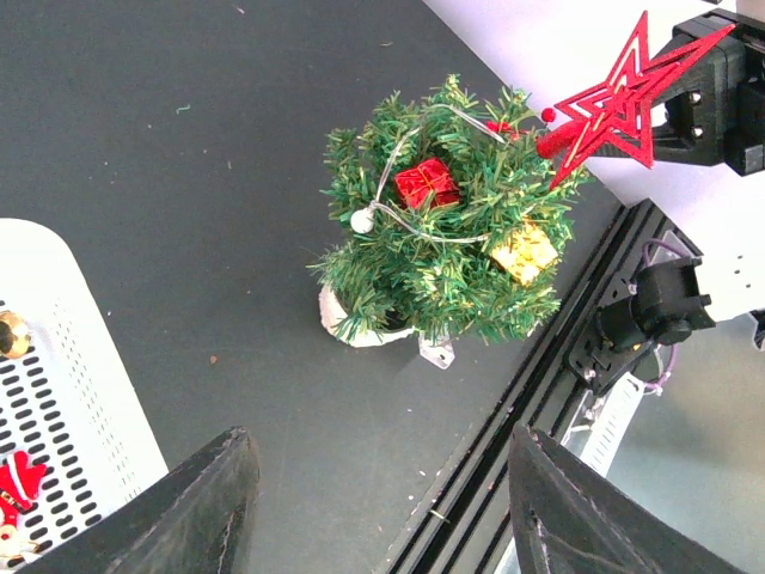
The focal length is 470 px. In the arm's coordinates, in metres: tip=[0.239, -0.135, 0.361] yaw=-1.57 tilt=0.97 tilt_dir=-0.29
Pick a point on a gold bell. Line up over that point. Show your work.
Gold bell: at (14, 329)
Where the gripper would land: (224, 503)
Gap right in the picture ≈ -0.177 m
Gap up in the picture ≈ 0.117 m
Picture right, in the arm's axes = (cos(yaw), sin(yaw)) = (cos(-1.57), sin(-1.57)) = (0.001, -1.000)
Picture up, in the arm's axes = (-sin(yaw), cos(yaw)) = (1.000, 0.001)
Move = gap right · picture right + gap up · picture up = -0.177 · (0.001, -1.000) + 0.117 · (1.000, 0.001) = (0.117, 0.177) m
Goal = tip + move = (0.239, -0.135) + (0.117, 0.177) = (0.356, 0.042) m
Length of the move = √(0.117² + 0.177²) = 0.212 m
Lined up before the move (within 0.02 m)? 0.212 ≥ 0.02, so no
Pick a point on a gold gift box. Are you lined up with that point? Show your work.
Gold gift box: at (527, 251)
Where the gripper would land: (224, 503)
Gap right in the picture ≈ 0.144 m
Gap up in the picture ≈ 0.144 m
Picture right, in the arm's axes = (cos(yaw), sin(yaw)) = (cos(-1.57), sin(-1.57)) = (0.001, -1.000)
Picture up, in the arm's axes = (-sin(yaw), cos(yaw)) = (1.000, 0.001)
Move = gap right · picture right + gap up · picture up = 0.144 · (0.001, -1.000) + 0.144 · (1.000, 0.001) = (0.144, -0.144) m
Goal = tip + move = (0.239, -0.135) + (0.144, -0.144) = (0.383, -0.279) m
Length of the move = √(0.144² + (-0.144)²) = 0.204 m
Lined up (within 0.02 m)? 0.204 ≥ 0.02, so no
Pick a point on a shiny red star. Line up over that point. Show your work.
Shiny red star: at (617, 104)
Where the gripper would land: (224, 503)
Gap right in the picture ≈ 0.117 m
Gap up in the picture ≈ 0.159 m
Picture right, in the arm's axes = (cos(yaw), sin(yaw)) = (cos(-1.57), sin(-1.57)) = (0.001, -1.000)
Picture up, in the arm's axes = (-sin(yaw), cos(yaw)) = (1.000, 0.001)
Move = gap right · picture right + gap up · picture up = 0.117 · (0.001, -1.000) + 0.159 · (1.000, 0.001) = (0.159, -0.117) m
Goal = tip + move = (0.239, -0.135) + (0.159, -0.117) = (0.398, -0.252) m
Length of the move = √(0.159² + (-0.117)²) = 0.197 m
Lined up before the move (within 0.02 m)? 0.197 ≥ 0.02, so no
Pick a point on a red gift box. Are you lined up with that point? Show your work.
Red gift box: at (418, 182)
Where the gripper would land: (224, 503)
Gap right in the picture ≈ 0.071 m
Gap up in the picture ≈ 0.183 m
Picture right, in the arm's axes = (cos(yaw), sin(yaw)) = (cos(-1.57), sin(-1.57)) = (0.001, -1.000)
Picture up, in the arm's axes = (-sin(yaw), cos(yaw)) = (1.000, 0.001)
Move = gap right · picture right + gap up · picture up = 0.071 · (0.001, -1.000) + 0.183 · (1.000, 0.001) = (0.183, -0.071) m
Goal = tip + move = (0.239, -0.135) + (0.183, -0.071) = (0.422, -0.206) m
Length of the move = √(0.183² + (-0.071)²) = 0.196 m
Lined up (within 0.02 m)? 0.196 ≥ 0.02, so no
